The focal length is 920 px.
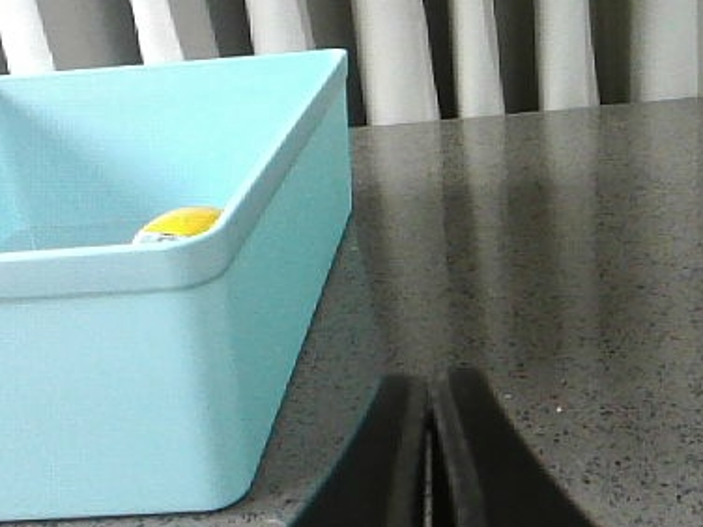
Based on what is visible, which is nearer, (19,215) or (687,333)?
(687,333)

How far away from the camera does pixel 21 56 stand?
2.549 ft

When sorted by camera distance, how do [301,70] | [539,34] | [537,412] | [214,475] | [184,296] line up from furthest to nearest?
[539,34] → [301,70] → [537,412] → [214,475] → [184,296]

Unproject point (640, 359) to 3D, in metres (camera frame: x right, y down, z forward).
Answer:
(0.120, 0.040, 0.377)

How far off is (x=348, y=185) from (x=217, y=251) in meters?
0.28

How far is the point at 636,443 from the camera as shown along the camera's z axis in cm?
32.7

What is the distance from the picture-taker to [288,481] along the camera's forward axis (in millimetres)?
339

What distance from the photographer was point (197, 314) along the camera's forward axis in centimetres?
29.0

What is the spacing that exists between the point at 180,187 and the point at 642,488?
376mm

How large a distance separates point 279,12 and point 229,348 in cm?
49.8

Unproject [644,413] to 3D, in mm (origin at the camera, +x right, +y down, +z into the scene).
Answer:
(110, 57, 342)

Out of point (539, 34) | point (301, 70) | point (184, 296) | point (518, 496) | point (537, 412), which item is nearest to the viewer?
point (518, 496)

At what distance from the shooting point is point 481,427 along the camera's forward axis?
0.10 metres

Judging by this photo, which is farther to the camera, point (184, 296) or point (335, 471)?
point (184, 296)

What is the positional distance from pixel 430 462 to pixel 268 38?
0.70 meters

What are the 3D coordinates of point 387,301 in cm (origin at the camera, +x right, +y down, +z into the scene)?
(1.8, 1.9, 45.8)

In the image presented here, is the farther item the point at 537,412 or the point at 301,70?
the point at 301,70

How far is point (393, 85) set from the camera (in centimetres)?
75.4

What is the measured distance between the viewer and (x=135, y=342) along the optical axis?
0.29m

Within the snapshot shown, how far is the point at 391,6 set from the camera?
728 millimetres

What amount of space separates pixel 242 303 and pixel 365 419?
21.4cm

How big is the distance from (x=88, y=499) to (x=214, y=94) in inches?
11.78

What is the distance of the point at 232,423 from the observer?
0.31 meters
